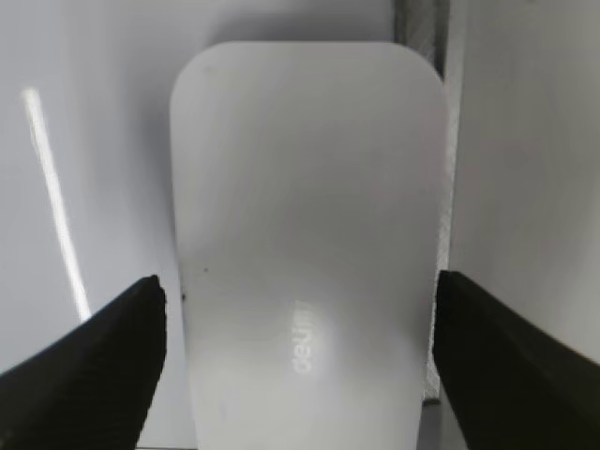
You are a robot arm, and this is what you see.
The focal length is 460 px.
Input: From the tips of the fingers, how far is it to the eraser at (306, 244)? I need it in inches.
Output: 0.7 inches
